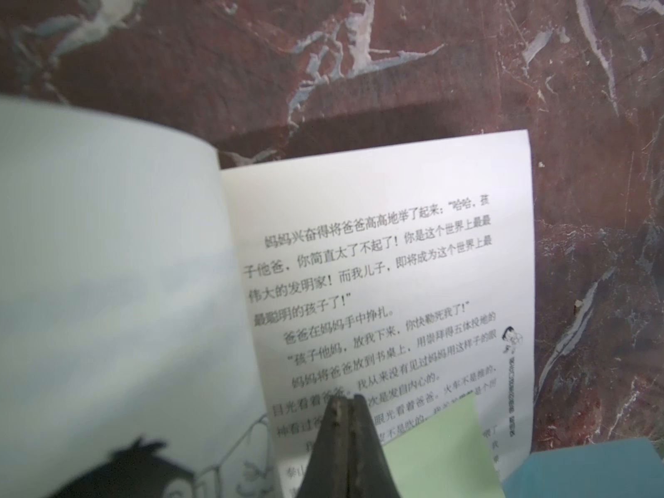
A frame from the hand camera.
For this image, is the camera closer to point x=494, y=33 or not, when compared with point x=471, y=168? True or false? False.
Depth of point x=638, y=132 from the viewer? 21.5 centimetres.
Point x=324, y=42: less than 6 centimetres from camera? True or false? False.
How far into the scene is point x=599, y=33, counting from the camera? 18.7 centimetres.
